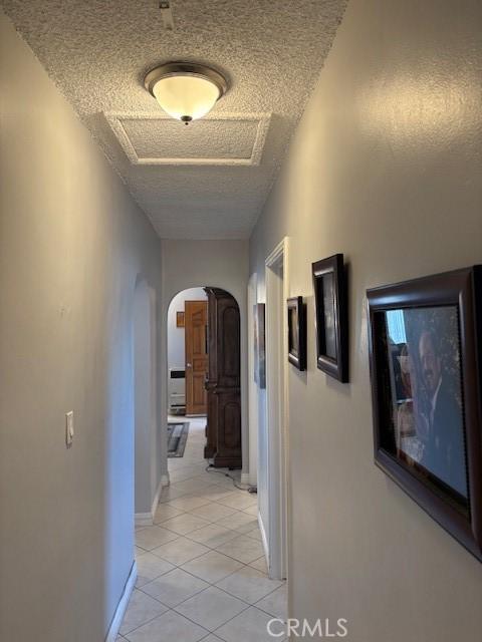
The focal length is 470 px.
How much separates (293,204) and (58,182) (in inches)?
37.4

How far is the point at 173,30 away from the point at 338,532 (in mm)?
1453

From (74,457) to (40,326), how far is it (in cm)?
59

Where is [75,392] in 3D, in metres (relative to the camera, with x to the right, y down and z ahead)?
(-0.62, 0.27, 1.76)

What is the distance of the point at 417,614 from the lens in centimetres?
78

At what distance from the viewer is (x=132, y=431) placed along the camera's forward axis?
2.92m

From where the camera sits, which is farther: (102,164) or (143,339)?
(143,339)

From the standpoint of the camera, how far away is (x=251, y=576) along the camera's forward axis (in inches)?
116

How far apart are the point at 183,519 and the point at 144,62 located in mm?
3411

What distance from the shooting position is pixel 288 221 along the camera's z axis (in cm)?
215

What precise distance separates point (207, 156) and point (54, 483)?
160cm

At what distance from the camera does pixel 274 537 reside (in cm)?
294

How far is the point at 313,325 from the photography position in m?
1.65

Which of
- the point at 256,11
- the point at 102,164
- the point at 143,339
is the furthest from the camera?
the point at 143,339

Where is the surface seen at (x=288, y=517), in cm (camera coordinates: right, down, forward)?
(22, 90, 215)

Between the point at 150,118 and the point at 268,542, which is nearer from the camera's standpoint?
the point at 150,118

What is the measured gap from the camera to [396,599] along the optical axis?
88 cm

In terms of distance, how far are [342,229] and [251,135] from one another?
1007mm

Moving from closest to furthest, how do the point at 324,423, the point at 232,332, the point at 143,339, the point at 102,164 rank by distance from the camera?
the point at 324,423 < the point at 102,164 < the point at 143,339 < the point at 232,332

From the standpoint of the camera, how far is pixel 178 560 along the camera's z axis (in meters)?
3.16

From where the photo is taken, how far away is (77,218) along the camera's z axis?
179 centimetres

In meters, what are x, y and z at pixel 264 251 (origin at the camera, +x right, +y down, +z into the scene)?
(0.16, -0.48, 3.20)

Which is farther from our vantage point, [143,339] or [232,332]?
[232,332]
